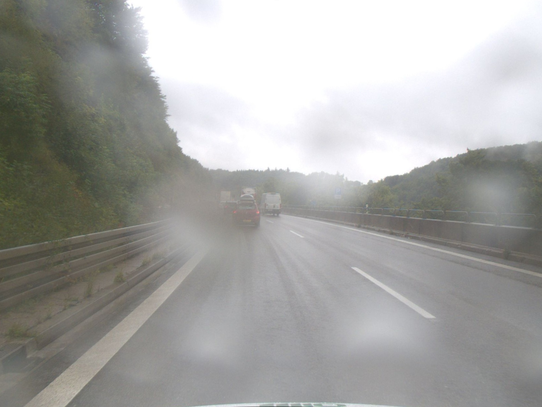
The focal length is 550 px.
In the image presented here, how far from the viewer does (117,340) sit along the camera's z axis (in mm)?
6169

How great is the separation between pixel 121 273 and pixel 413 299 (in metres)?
5.07

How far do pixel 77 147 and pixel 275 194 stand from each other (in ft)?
149

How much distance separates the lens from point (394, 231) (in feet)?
92.3

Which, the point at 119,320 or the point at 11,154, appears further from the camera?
the point at 11,154

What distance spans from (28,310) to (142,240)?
836cm

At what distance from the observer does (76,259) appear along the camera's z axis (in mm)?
9723

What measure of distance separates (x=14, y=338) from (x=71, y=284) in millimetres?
3239

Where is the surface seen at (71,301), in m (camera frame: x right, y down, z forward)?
(-2.68, 1.25, 7.38)

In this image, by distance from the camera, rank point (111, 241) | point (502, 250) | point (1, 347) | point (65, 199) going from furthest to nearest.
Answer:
point (502, 250), point (65, 199), point (111, 241), point (1, 347)

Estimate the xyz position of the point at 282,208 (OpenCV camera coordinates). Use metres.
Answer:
(1.37, 0.56, 63.29)

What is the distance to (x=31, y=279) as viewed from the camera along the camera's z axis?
7.06 m

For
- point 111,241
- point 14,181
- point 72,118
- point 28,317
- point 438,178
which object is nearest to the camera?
point 28,317

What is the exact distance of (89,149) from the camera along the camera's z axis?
18.5 m

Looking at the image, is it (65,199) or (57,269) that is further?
(65,199)

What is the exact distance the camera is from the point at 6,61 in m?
16.4

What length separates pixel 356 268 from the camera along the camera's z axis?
1330 centimetres

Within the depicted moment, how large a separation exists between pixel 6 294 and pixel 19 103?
8341 millimetres

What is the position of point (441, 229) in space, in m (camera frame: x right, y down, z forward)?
(7.17, 1.05, 23.01)

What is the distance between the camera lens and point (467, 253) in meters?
17.8

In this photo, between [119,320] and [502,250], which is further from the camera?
[502,250]

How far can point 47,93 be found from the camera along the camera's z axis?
18123mm

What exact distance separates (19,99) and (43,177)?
2.16 m
